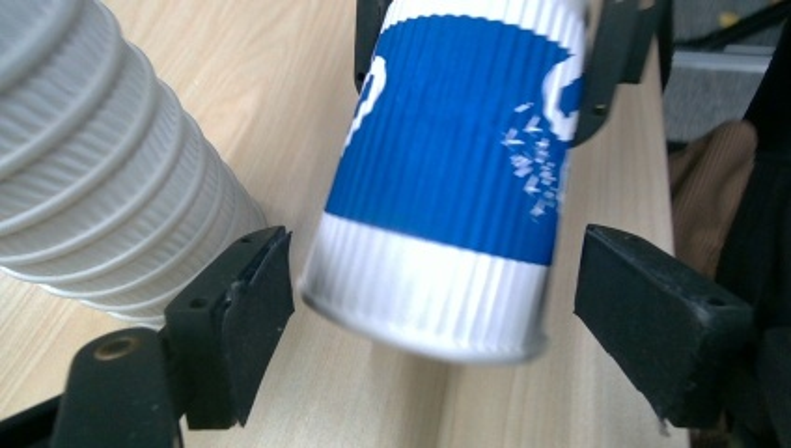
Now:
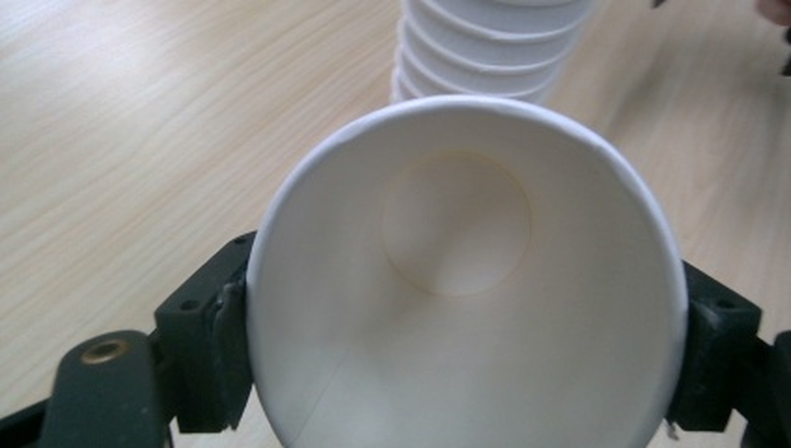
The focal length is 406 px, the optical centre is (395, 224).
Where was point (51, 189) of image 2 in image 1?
out of view
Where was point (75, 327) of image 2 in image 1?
out of view
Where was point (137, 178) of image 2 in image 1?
out of view
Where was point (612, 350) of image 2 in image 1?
out of view
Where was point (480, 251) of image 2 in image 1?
out of view
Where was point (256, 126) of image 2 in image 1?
out of view
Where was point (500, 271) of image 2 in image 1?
out of view
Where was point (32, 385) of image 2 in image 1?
out of view
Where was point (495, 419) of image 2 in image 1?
out of view
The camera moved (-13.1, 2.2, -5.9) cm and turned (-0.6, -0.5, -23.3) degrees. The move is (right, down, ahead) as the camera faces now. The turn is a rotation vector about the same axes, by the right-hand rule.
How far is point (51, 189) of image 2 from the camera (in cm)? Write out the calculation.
In image 1: out of view, so can't triangulate
Depth by eye ≈ 21.7 cm
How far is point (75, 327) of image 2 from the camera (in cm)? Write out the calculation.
In image 1: out of view, so can't triangulate
Depth by eye ≈ 18.6 cm
